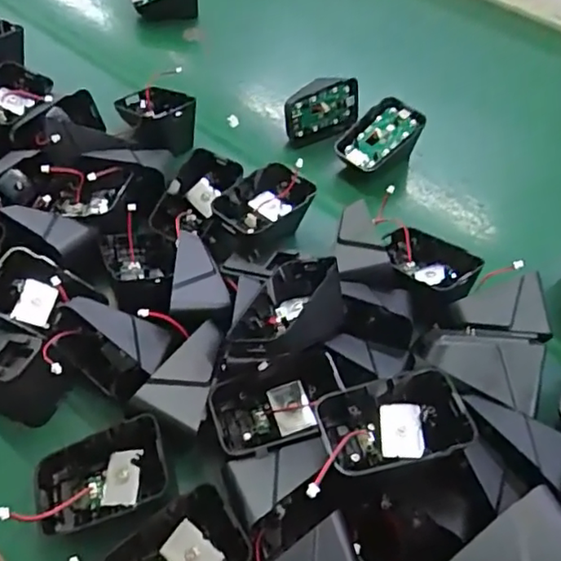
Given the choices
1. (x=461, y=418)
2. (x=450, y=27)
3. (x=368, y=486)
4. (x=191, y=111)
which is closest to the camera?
(x=461, y=418)

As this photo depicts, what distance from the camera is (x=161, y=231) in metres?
0.414

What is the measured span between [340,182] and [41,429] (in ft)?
0.975

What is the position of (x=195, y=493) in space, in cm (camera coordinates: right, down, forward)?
(-4.1, 10.1, 28.3)

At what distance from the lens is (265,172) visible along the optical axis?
0.418m

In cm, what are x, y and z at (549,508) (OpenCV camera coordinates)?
(11.5, 9.8, 25.5)

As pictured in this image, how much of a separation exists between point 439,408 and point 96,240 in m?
0.242

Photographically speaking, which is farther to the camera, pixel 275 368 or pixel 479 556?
pixel 275 368

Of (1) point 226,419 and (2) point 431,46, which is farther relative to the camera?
(2) point 431,46

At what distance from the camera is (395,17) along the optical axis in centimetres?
75.6

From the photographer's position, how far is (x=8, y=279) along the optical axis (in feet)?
1.187

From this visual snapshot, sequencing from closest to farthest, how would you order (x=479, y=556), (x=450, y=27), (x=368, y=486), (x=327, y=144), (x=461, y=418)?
(x=479, y=556)
(x=461, y=418)
(x=368, y=486)
(x=327, y=144)
(x=450, y=27)

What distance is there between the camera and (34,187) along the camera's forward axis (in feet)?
1.425

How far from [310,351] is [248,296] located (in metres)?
0.048

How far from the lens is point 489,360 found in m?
0.316

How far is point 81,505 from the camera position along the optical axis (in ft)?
0.974

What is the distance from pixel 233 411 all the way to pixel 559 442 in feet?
0.565

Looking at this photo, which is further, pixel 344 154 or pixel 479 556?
pixel 344 154

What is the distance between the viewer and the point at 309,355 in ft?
1.092

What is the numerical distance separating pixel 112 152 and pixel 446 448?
303 millimetres

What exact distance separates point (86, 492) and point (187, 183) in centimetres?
22.1

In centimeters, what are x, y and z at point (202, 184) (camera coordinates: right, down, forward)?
(-5.6, -6.9, 42.6)

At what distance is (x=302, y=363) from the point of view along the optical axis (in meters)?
0.333
